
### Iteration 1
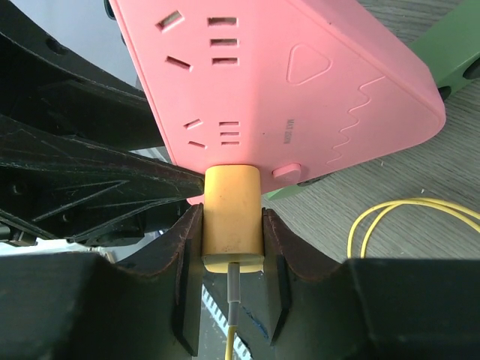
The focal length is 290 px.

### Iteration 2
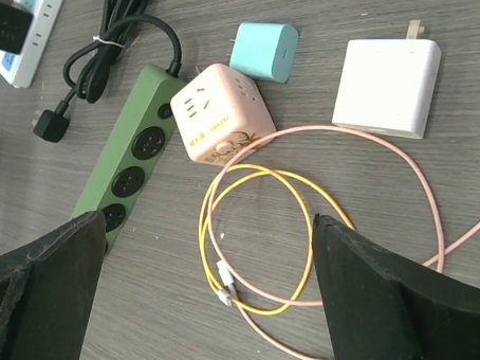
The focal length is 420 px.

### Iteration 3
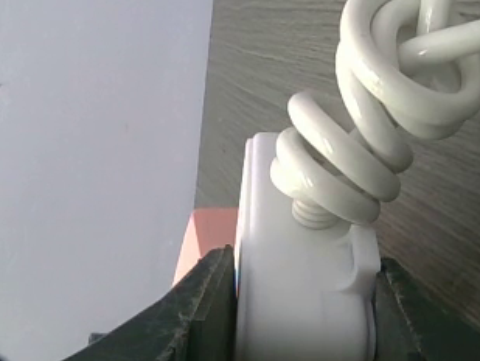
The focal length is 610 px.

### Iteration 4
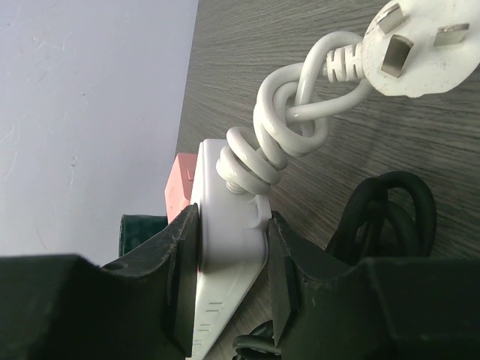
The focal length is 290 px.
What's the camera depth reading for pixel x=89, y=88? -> approx. 502 mm
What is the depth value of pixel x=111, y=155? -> approx. 557 mm
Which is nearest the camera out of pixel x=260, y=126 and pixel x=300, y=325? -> pixel x=300, y=325
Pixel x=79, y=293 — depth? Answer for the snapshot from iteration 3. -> approx. 603 mm
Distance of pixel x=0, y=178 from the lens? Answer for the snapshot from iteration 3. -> approx. 555 mm
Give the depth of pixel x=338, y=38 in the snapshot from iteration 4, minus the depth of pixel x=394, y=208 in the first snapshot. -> -117 mm
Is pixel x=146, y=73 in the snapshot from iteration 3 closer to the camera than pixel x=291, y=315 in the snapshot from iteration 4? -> no
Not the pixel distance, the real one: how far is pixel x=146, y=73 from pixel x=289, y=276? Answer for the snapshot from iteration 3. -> approx. 459 mm
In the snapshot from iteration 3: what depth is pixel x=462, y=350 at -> approx. 81 mm
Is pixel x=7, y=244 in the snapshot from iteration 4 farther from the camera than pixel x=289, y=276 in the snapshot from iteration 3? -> yes
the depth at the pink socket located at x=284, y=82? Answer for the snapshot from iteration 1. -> approx. 96 mm
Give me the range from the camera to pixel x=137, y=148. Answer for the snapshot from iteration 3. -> approx. 577 mm
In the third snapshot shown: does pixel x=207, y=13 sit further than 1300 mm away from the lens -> no
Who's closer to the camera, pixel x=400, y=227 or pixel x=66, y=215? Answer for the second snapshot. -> pixel x=400, y=227
